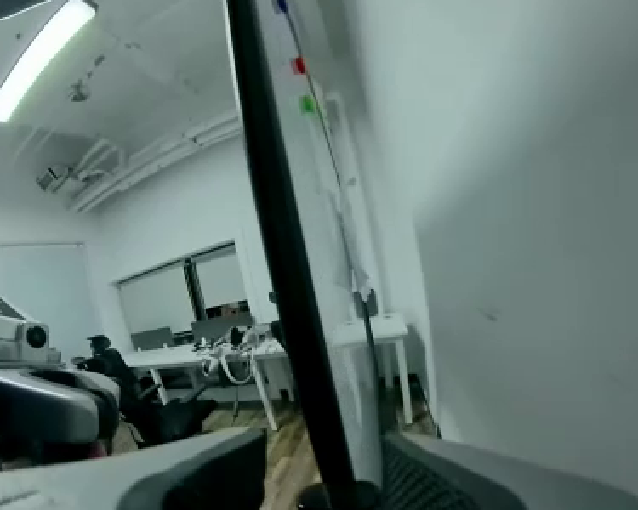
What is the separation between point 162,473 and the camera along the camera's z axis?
52mm

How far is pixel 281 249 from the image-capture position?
8.6 centimetres

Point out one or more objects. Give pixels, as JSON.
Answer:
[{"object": "white wall", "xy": [592, 211]}]

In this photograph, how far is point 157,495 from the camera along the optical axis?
4.1 cm

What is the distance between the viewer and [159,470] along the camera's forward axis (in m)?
0.054
